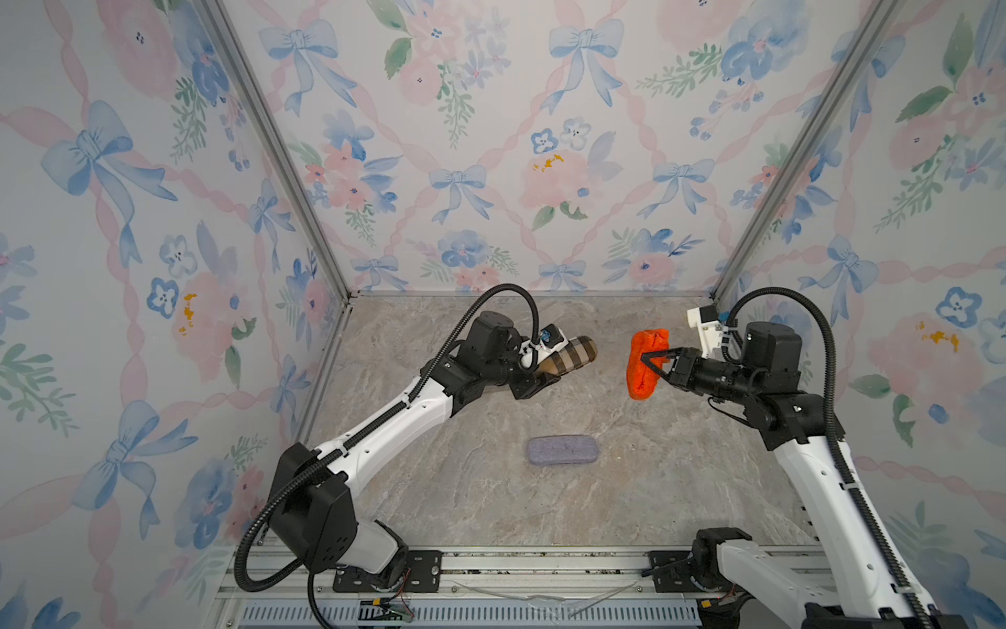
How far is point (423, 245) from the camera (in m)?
1.135
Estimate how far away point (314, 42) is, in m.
0.762
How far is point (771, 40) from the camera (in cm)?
75.9
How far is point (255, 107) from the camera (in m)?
0.810
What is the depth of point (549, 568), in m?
0.775
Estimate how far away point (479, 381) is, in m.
0.595
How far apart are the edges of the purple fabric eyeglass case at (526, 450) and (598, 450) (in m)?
0.164
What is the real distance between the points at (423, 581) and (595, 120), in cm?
102.5
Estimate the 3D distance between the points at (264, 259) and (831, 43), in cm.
124.7
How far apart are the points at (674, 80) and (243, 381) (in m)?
1.080
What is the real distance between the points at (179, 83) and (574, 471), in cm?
102.8
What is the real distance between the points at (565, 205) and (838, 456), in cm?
79.7
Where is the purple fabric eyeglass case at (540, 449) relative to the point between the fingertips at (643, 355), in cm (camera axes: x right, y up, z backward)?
-16.8, -22.3, -18.3
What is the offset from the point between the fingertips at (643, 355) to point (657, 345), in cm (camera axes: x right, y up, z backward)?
1.9, 1.8, 2.0
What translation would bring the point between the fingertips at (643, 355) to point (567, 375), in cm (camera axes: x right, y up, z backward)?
-12.7, -4.1, -6.2
